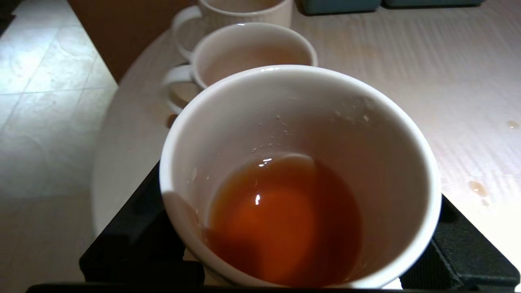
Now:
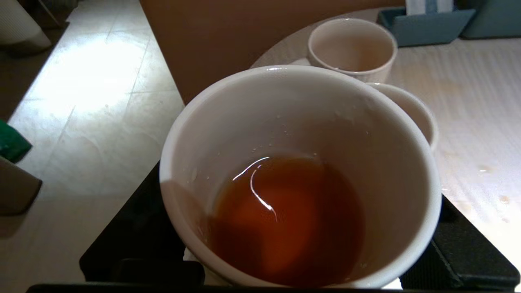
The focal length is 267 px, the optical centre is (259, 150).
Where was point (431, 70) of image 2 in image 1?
[353, 35]
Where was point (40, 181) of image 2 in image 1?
out of view
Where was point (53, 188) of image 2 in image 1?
out of view
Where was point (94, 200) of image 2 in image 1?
[34, 203]
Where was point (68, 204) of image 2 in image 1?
[3, 208]
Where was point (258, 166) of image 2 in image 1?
moved
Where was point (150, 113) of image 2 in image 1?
[102, 109]
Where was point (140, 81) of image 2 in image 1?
[94, 77]
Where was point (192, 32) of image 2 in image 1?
[112, 5]
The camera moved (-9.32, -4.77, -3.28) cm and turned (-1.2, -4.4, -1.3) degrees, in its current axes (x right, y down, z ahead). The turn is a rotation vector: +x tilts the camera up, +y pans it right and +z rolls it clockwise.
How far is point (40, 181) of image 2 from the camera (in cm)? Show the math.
Same point in image 1: out of view, so can't triangulate
Depth by eye ≈ 119.5 cm
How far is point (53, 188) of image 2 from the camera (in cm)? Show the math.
Same point in image 1: out of view, so can't triangulate
Depth by eye ≈ 117.8 cm
